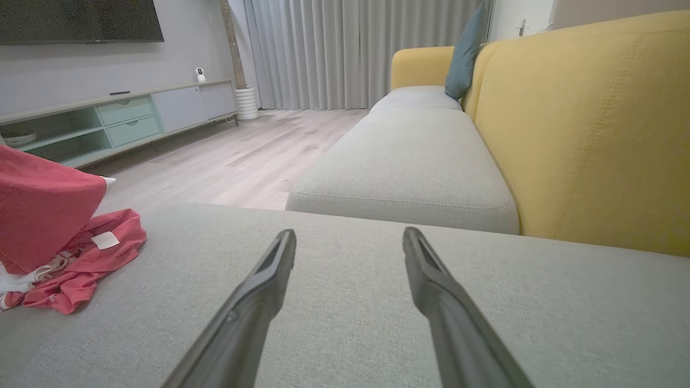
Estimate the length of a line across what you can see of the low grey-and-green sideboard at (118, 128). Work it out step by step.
Physical size ≈ 38.9 cm
Edge pixels: (113, 96), (123, 151)
Size in the image = √((123 - 113)² + (151 - 96)²) = 56 px
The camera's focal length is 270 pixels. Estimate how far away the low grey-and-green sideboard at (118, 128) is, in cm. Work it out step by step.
Distance = focal length · physical size / size in the image = 270 · 38.9 / 56 = 187.6 cm
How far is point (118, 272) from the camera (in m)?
0.376
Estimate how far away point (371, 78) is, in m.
3.545
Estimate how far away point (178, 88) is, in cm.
230.7
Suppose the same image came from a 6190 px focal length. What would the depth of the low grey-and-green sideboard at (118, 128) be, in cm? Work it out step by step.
Distance = focal length · physical size / size in the image = 6190 · 38.9 / 56 = 4299.8 cm
